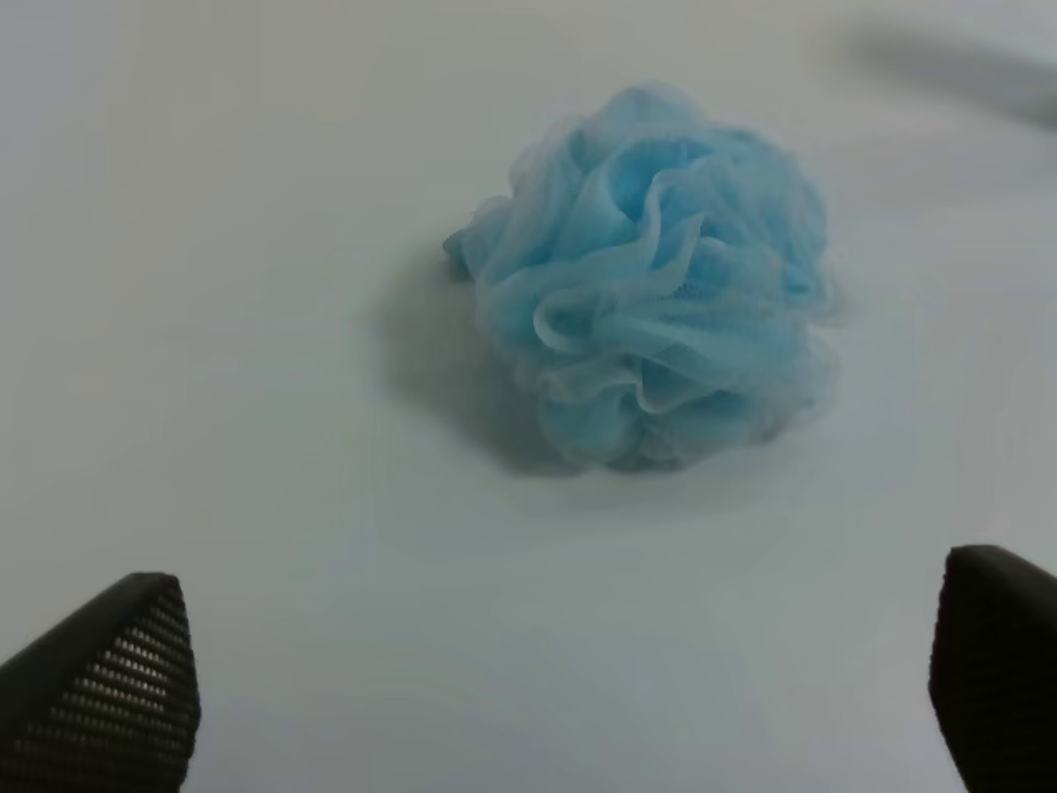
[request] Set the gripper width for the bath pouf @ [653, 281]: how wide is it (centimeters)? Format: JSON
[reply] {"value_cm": 13.1}
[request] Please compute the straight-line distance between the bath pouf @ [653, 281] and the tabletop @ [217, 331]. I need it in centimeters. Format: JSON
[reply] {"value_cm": 21.3}
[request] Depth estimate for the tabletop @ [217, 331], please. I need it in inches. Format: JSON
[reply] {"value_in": 17.8}
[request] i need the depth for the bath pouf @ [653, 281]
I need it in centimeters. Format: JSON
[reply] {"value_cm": 34.2}
